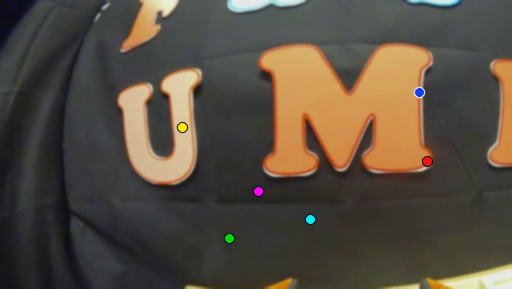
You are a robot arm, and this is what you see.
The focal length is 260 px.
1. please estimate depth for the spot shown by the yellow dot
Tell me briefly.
Its depth is about 58.8 cm.
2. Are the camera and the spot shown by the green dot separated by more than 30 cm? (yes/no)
yes
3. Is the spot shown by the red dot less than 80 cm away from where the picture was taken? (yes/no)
yes
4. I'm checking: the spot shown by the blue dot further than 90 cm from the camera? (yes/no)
no
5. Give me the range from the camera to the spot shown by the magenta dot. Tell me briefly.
That's 54.5 cm.
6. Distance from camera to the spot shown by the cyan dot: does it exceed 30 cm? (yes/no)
yes
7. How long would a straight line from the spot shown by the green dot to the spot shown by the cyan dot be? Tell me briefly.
That's roughly 20.9 cm.
